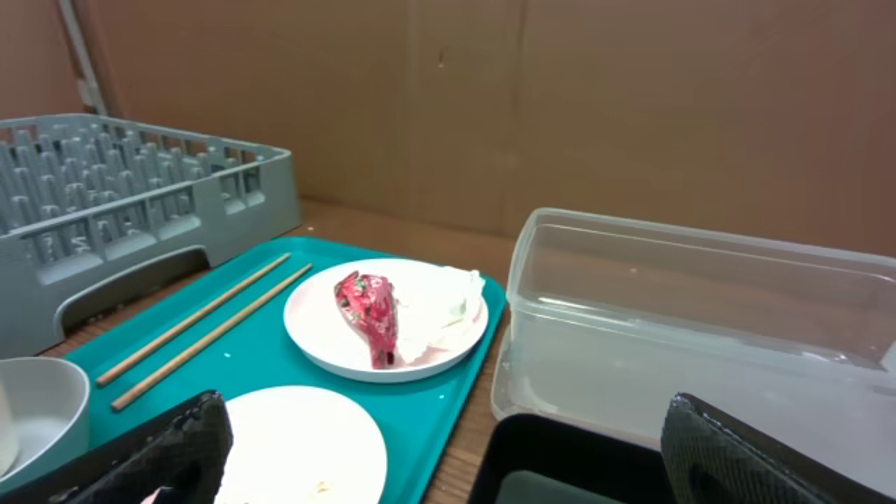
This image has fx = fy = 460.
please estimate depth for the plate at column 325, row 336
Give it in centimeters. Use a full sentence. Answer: From the look of it, the plate at column 325, row 336 is 40.2cm from the camera.
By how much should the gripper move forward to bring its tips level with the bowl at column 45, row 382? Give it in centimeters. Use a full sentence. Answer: Ignoring sideways offset, the bowl at column 45, row 382 is ahead of the fingertips along the tool axis by 16.2cm.
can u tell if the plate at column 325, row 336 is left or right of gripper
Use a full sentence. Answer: To bring the tool in line with the plate at column 325, row 336, nudge it left.
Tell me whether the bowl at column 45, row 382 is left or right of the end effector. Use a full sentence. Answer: To line up with the bowl at column 45, row 382, the gripper must shift left.
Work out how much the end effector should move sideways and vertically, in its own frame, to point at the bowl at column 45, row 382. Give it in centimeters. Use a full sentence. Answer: It's 26.7cm to the left and 13.4cm down in the gripper's frame.
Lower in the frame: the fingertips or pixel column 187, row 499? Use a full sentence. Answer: In the frame, pixel column 187, row 499 appears lower than the fingertips.
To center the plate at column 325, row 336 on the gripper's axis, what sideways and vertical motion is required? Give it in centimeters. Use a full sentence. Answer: It's 10.7cm to the left and 16.5cm down in the gripper's frame.
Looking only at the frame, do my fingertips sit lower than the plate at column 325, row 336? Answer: Yes.
